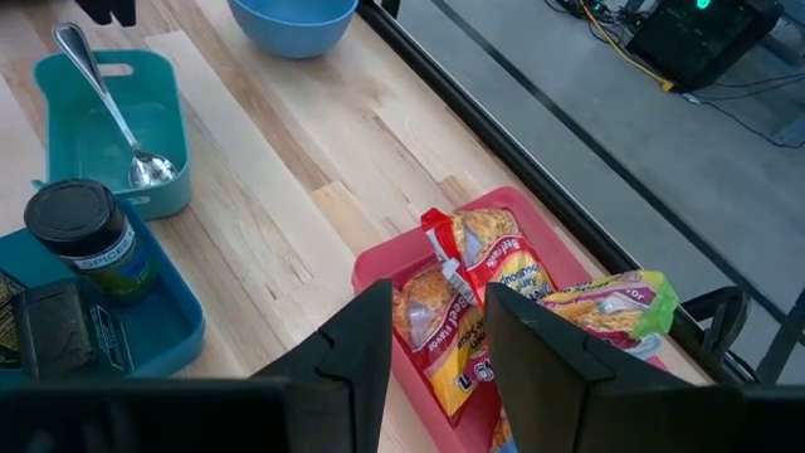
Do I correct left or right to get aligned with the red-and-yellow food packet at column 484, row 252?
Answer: right
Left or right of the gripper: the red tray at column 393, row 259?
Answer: left
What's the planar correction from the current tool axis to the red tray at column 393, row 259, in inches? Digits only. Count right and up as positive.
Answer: -0.7, -3.4
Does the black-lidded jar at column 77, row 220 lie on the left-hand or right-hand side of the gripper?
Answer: left
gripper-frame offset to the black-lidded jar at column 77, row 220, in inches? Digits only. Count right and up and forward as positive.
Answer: -7.9, -0.9, 5.0
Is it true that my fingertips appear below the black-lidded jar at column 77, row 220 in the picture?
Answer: yes
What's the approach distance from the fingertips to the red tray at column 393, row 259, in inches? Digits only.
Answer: 8.2
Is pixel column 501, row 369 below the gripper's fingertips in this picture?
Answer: yes
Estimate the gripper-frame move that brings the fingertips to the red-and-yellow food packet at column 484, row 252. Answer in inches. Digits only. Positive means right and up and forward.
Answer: 2.1, -3.0, 7.9
